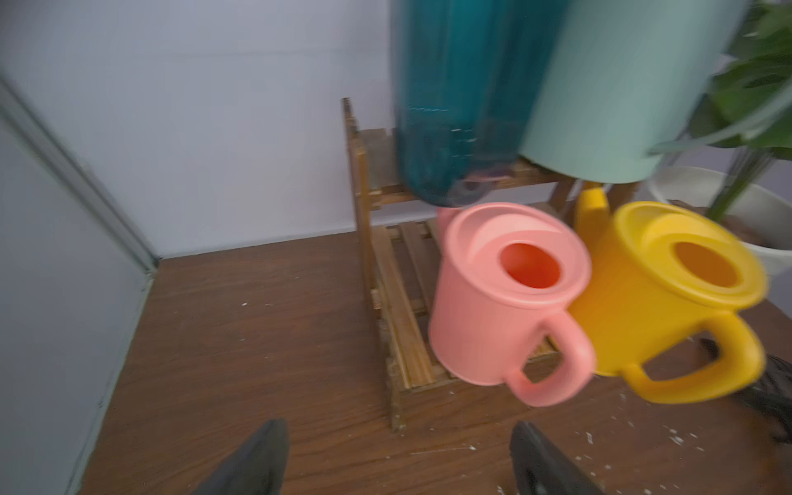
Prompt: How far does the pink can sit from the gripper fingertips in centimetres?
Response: 12.5

